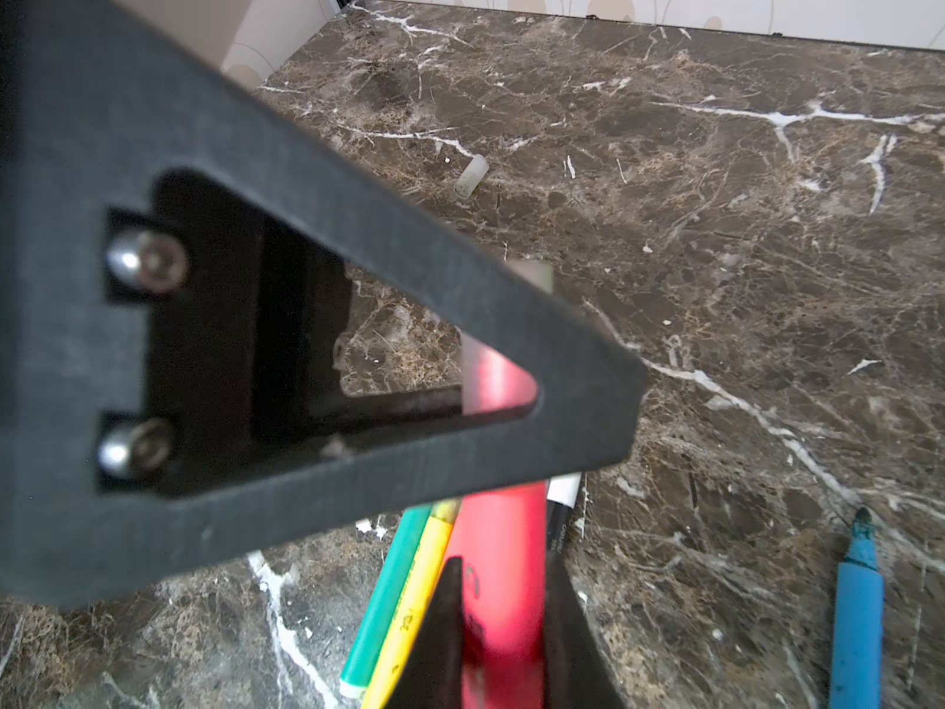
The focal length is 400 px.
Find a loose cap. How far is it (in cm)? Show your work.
Position in the image: (471, 175)
Endpoints: (458, 197), (484, 158)
Apparent size = sqrt((484 - 458)^2 + (197 - 158)^2) = 47 px
Real size: about 4.1 cm
Depth = focal length * real size / apparent size = 400 * 4.1 / 47 = 34.9 cm
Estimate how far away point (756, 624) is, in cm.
17.9
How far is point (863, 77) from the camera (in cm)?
30.3
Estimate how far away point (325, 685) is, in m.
0.209
